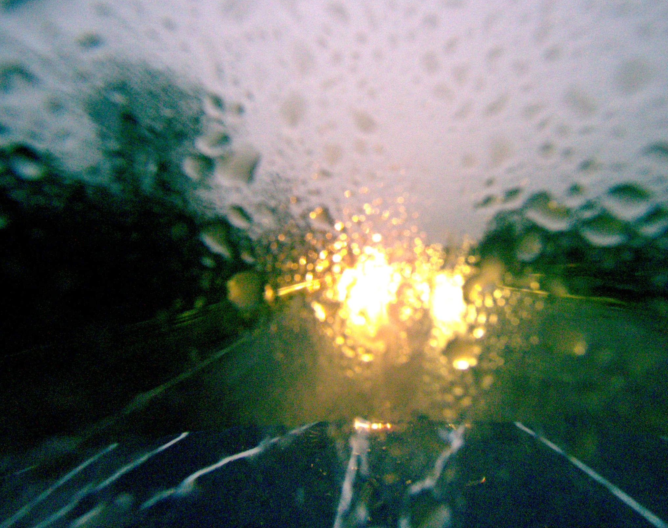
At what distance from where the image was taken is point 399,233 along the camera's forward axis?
10.7 feet

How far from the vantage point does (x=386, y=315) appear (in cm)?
995

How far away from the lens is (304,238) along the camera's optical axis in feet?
256

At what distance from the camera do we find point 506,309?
10.0 m

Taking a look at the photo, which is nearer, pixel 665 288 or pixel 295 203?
pixel 665 288

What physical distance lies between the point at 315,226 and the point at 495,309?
63.3 m

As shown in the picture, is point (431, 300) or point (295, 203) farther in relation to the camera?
point (295, 203)

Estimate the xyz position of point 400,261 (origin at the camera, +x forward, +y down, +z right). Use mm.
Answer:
(3131, -26, 703)

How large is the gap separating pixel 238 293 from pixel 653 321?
30.6 meters

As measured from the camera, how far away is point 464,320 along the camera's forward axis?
848 cm

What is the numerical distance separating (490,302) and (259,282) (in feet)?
81.6

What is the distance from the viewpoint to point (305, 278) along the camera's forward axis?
4761 cm

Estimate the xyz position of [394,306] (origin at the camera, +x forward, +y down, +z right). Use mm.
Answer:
(12006, 1735, 2460)

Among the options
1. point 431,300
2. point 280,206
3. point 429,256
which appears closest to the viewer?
point 431,300

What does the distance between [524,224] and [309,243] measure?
167ft

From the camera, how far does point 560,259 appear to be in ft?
104

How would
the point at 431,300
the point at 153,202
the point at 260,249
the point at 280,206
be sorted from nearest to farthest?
the point at 431,300 < the point at 153,202 < the point at 260,249 < the point at 280,206

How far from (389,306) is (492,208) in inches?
2522

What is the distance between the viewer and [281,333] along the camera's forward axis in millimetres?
8133

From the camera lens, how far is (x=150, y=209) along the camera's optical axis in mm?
19754

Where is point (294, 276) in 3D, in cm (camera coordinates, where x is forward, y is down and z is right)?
(4540, 184, -568)

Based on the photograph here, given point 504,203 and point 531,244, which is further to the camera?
point 504,203

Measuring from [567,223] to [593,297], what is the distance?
26.4 metres
